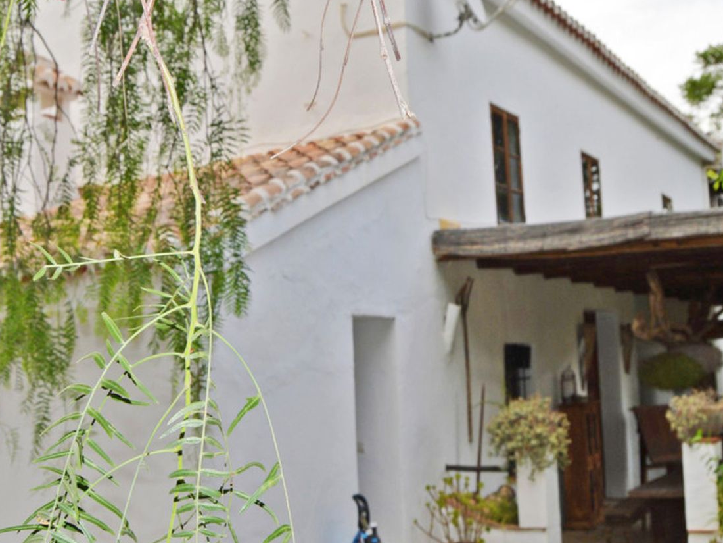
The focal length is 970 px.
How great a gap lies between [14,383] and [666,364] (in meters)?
6.53

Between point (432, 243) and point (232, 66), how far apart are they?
338 cm

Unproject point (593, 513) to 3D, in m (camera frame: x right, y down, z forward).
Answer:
(2.47, 2.59, 10.55)

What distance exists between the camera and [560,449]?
7.67 meters

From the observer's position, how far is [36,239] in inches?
141

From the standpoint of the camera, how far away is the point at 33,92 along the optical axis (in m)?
3.63

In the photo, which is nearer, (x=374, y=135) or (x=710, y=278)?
(x=374, y=135)

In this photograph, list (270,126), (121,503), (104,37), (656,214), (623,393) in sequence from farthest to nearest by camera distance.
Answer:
1. (623,393)
2. (270,126)
3. (656,214)
4. (121,503)
5. (104,37)

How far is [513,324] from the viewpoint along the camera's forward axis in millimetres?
9581

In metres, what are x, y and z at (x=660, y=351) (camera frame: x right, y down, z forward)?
(4.23, 1.14, 14.08)

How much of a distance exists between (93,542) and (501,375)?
28.0 ft

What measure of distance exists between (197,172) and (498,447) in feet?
15.5

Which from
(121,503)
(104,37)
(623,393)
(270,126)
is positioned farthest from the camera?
(623,393)

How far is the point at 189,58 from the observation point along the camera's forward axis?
11.5 feet

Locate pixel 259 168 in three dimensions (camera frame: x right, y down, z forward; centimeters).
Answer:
(-73, -73, 693)

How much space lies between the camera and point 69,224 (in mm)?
3650

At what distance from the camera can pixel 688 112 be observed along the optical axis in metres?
24.0

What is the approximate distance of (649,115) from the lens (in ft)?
48.0

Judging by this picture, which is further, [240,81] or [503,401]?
[503,401]

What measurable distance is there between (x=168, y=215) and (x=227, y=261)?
0.50m

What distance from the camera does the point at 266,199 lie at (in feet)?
19.2

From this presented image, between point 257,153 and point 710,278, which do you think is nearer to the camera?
point 257,153

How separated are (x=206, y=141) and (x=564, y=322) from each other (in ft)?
25.5
